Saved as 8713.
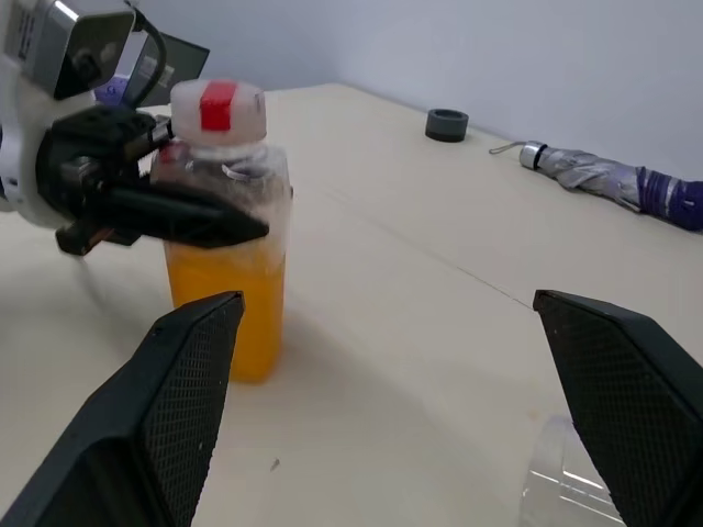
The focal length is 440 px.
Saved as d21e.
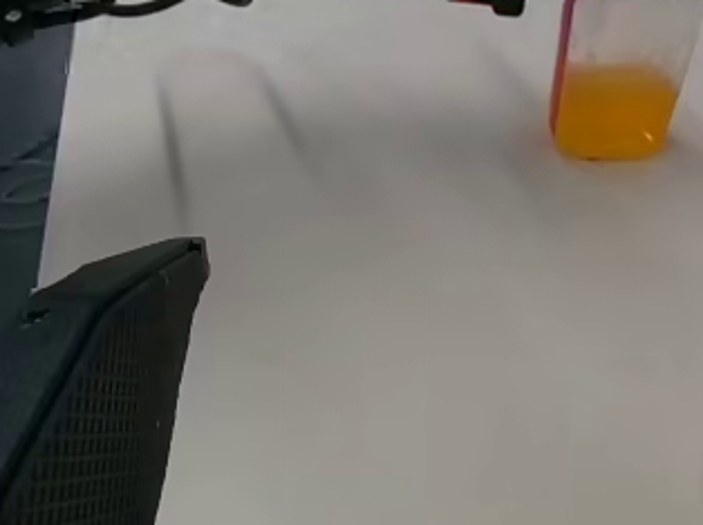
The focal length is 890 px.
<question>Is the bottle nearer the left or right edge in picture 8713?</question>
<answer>Left</answer>
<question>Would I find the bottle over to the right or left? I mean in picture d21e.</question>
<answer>Right</answer>
